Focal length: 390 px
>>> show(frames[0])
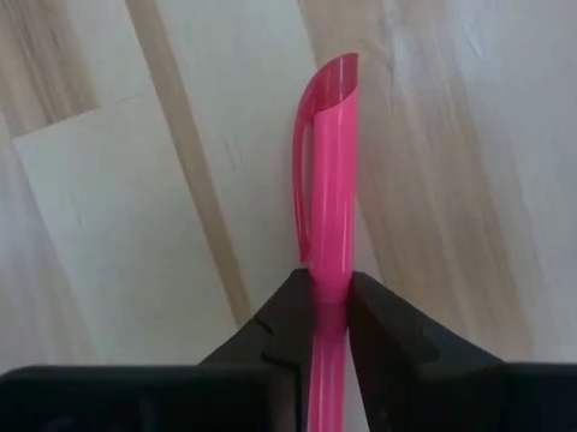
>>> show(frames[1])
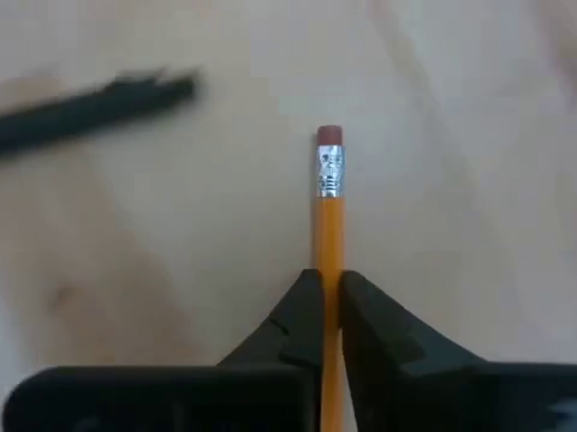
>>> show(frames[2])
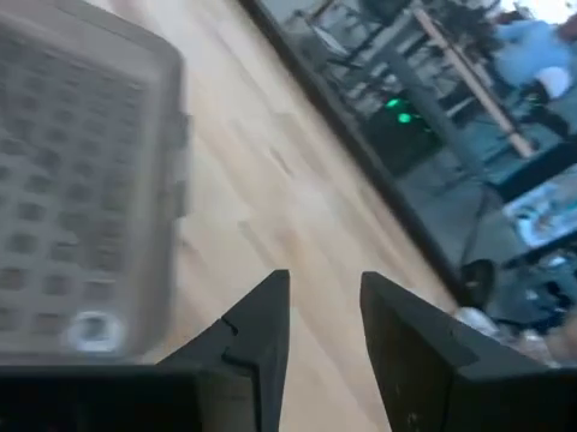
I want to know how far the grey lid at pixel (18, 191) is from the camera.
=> 0.191 m
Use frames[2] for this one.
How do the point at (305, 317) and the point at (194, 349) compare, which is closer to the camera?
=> The point at (194, 349)
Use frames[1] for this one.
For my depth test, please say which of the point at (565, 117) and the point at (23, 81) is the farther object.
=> The point at (565, 117)
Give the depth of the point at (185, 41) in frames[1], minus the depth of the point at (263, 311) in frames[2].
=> 0.022 m
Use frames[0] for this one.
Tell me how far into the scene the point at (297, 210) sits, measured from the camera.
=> 0.097 m
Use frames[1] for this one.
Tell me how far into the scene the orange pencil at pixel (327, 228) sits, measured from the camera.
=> 0.101 m
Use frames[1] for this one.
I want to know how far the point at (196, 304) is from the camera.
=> 0.098 m
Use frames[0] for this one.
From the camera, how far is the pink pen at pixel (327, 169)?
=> 0.091 m
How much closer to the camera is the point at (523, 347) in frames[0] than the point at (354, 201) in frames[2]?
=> 0.331 m
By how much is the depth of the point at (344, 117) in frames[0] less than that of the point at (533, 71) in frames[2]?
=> 2.546 m
